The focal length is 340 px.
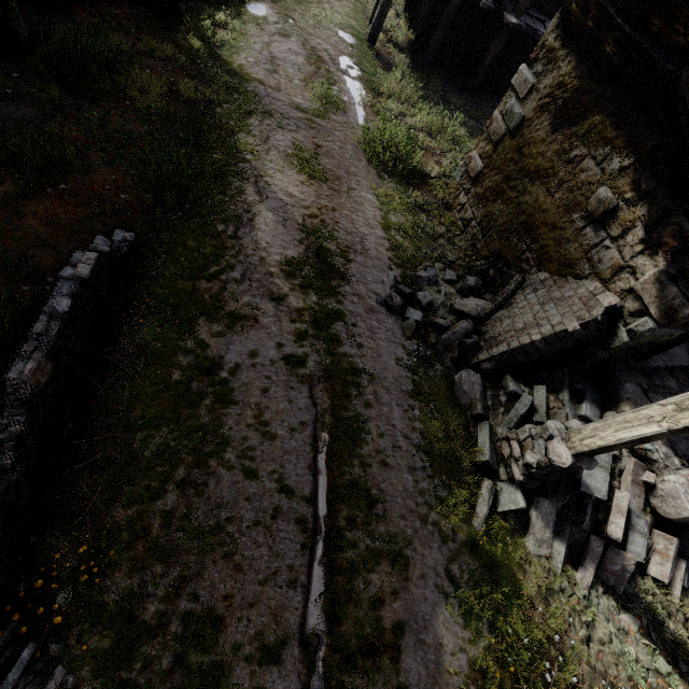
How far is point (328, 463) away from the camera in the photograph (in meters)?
4.38

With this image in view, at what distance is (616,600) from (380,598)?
3.41m

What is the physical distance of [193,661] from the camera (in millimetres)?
3021

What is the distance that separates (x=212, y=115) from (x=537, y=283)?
8.07m

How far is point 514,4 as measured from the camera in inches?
535

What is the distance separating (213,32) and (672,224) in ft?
41.9

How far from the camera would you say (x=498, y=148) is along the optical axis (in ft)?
24.8

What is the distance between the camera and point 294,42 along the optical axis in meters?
11.6

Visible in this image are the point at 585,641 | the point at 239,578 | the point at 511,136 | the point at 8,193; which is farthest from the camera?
the point at 511,136

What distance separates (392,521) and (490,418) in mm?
2378

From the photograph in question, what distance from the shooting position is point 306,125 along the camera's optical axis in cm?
901

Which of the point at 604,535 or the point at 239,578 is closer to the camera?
the point at 239,578

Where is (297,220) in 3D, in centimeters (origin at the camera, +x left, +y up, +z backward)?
(92, 244, -677)

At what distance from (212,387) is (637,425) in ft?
15.6

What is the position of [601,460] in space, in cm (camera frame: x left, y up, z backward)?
(-366, -165, -491)

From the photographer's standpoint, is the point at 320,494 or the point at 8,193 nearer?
the point at 320,494

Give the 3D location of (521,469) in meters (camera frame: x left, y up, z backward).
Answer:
(-2.38, -1.68, -4.62)

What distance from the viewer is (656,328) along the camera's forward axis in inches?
184

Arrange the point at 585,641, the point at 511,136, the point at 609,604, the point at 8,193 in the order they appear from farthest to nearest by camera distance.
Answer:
1. the point at 511,136
2. the point at 8,193
3. the point at 609,604
4. the point at 585,641

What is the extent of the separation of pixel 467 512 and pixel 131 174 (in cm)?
792

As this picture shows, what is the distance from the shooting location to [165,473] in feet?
12.4

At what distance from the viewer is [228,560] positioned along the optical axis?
3.50 m

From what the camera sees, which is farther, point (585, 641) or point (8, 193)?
point (8, 193)
